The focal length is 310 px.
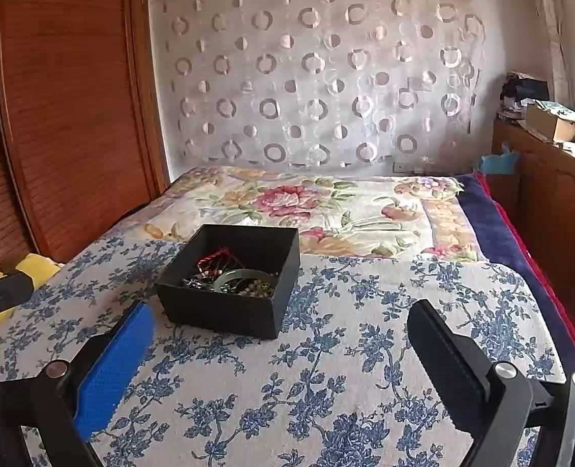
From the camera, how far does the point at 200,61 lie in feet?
6.432

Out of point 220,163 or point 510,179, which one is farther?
point 220,163

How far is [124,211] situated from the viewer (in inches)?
48.99

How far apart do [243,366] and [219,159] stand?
7.237ft

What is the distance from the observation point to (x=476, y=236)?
36.91 inches

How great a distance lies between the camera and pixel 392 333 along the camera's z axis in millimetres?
290

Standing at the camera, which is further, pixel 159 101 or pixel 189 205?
pixel 159 101

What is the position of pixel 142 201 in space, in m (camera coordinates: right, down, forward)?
(-0.688, -0.144, 1.368)

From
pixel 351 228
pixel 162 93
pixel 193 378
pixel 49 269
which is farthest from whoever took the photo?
pixel 162 93

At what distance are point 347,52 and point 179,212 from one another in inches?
59.12

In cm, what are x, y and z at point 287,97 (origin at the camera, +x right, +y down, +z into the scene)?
(0.3, -92.5, 200.3)

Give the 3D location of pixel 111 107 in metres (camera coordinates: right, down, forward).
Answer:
(-0.737, -0.518, 1.080)

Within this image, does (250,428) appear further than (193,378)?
No

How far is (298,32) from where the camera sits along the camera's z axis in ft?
5.786

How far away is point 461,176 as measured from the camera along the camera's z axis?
4.385ft

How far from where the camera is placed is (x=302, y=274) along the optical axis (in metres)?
0.388

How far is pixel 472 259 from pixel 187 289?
840 mm

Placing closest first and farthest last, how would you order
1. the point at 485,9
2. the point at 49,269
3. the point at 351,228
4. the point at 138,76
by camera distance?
the point at 49,269, the point at 351,228, the point at 138,76, the point at 485,9

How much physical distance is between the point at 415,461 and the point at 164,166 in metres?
2.510

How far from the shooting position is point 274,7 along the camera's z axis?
1695 millimetres

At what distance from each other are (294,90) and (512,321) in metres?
2.013

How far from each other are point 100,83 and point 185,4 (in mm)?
1317

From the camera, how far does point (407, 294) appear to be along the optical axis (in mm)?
336
